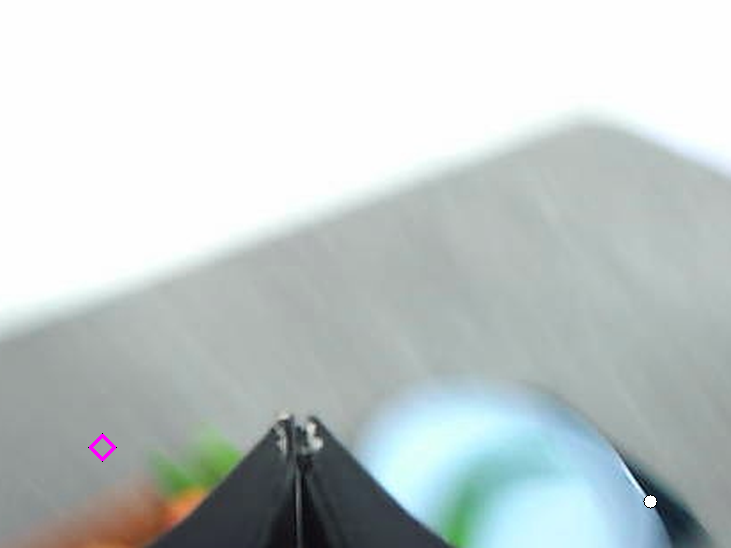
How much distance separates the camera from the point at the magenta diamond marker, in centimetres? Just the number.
62.6

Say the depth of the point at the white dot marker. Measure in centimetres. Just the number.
61.0

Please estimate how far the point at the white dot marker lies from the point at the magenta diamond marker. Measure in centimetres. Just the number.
41.8

